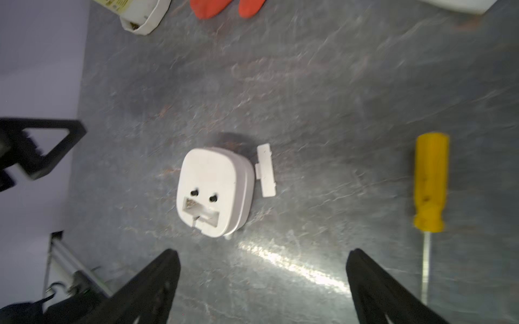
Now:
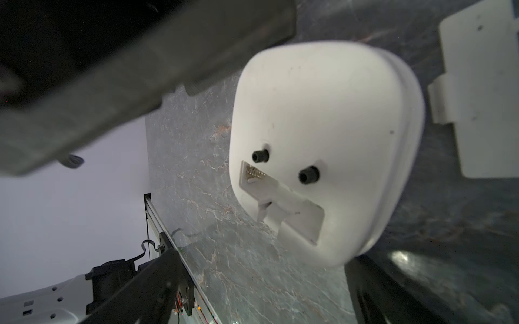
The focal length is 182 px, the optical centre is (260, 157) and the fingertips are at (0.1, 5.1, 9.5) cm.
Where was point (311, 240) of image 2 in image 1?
[215, 226]
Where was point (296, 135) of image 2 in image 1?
[208, 181]
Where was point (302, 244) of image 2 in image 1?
[212, 229]
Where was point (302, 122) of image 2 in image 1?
[211, 177]
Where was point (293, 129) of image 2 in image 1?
[208, 179]
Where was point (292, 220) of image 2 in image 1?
[208, 220]
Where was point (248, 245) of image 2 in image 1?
[181, 250]
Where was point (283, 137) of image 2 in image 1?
[204, 184]
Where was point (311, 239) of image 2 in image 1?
[212, 223]
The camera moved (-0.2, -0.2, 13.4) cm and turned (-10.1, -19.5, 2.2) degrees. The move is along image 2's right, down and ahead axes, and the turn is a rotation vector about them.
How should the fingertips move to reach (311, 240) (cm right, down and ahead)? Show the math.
Same point in image 1: (215, 226)
Lens distortion: small, but non-square pixels can throw off triangulation
Depth by eye ≈ 7.9 cm
Right of the camera ≈ 2.2 cm
Down from the camera ≈ 3.4 cm
From the fingertips = (right, down, depth) − fingertips = (2.2, 3.4, 7.9) − (0.1, 5.1, 9.5) = (2.1, -1.7, -1.6) cm
Between the fingers? no
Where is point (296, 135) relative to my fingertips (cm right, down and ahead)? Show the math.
Same point in image 1: (208, 181)
Lens distortion: small
Without the rotation = (208, 181) rotated by (10.1, 19.5, -2.2) degrees = (272, 149)
Shift in x = 272 − 296 = -24 px
Pixels from centre = 272 − 260 = 12 px
Depth = (focal length × move right − pixels from centre × move ahead) ÷ shift = (182 × (-0.2) − 12 × 13.4) ÷ (-24) = (-36.4 − 160.8) ÷ (-24) = -197.2 ÷ (-24) = 8.2 cm
Right of the camera = (x − centre x) × depth ÷ focal length = (296 − 260) × 8.2 ÷ 182 = 1.6 cm
Down from the camera = (y − centre y) × depth ÷ focal length = (135 − 157) × 8.2 ÷ 182 = -1.0 cm
From the fingertips = (right, down, depth) − fingertips = (1.6, -1.0, 8.2) − (0.1, 5.1, 9.5) = (1.5, -6.1, -1.3) cm
Between the fingers? no
